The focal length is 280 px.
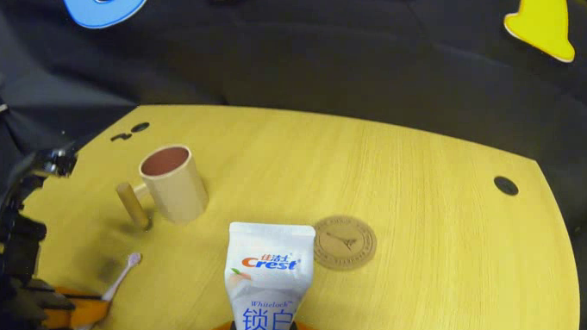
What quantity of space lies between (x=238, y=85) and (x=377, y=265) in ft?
1.698

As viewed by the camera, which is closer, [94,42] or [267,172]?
[267,172]

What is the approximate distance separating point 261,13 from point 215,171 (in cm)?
34.9

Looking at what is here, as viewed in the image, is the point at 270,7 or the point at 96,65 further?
the point at 96,65

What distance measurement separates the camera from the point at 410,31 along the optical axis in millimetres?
400

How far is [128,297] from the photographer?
0.260m

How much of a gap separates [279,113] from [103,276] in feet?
1.704

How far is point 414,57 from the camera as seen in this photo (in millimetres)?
437

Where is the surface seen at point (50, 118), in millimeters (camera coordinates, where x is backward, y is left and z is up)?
(-677, 815, 230)

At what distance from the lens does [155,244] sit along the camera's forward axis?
0.336m

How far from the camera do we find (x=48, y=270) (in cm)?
27.7

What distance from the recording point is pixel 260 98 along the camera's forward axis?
633 millimetres

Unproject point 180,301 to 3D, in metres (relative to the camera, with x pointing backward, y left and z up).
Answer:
(-0.262, 0.127, -0.176)

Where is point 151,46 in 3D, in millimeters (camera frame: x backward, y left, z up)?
(-557, 324, 345)

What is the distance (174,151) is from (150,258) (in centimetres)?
17.4

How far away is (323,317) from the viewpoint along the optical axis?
9.84 inches

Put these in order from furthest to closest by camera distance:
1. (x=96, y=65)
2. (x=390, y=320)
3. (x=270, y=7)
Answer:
1. (x=96, y=65)
2. (x=270, y=7)
3. (x=390, y=320)

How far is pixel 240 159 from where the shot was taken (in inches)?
19.34

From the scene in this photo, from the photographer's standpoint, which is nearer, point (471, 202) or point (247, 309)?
point (247, 309)

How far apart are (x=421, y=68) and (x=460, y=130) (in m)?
0.177

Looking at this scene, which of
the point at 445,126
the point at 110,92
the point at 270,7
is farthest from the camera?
the point at 110,92

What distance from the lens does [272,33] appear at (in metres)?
0.483

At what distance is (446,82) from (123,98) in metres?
0.843
